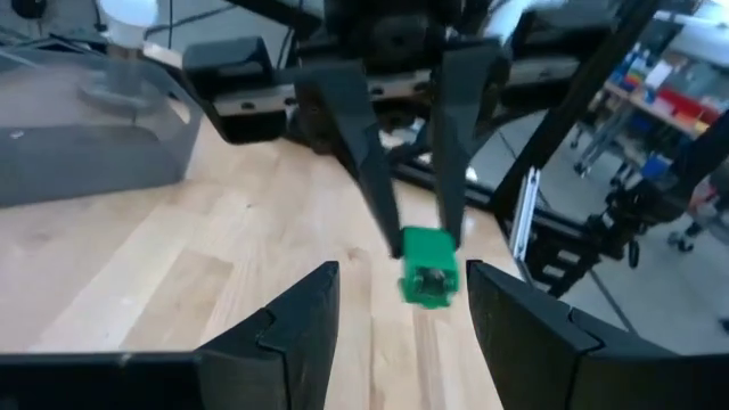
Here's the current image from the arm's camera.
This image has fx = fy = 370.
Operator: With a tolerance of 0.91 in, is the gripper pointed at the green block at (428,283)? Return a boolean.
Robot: true
